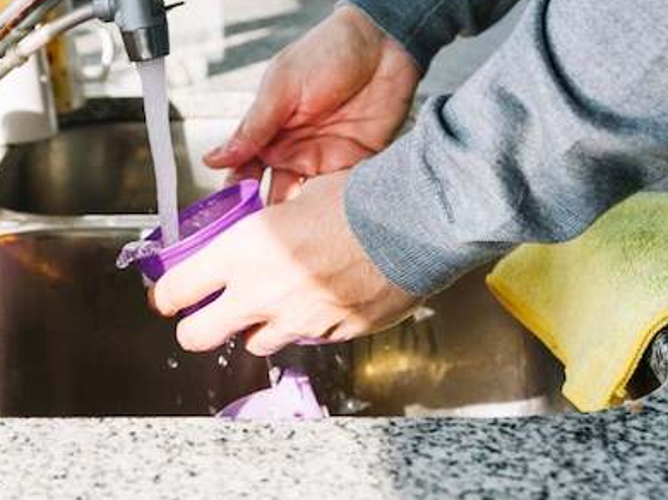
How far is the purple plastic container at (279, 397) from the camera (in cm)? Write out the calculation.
Edge pixels: (217, 413), (327, 413)
Actual size ≈ 8.1 cm
Apparent size = 327 - 217 = 110 px
Focal length ≈ 1240 px
Depth = focal length · actual size / apparent size = 1240 · 8.1 / 110 = 91.3 cm
